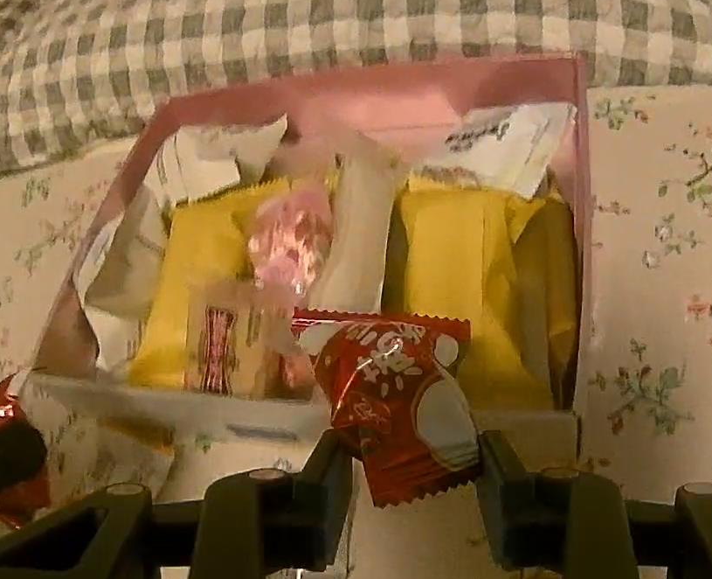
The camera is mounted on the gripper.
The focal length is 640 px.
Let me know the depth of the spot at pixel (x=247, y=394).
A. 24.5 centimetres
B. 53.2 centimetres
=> A. 24.5 centimetres
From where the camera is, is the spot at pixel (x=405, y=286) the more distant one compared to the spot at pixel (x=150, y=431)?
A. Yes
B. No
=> B. No
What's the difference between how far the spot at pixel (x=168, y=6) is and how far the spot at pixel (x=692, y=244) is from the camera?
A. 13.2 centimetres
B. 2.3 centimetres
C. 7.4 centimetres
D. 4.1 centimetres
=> A. 13.2 centimetres
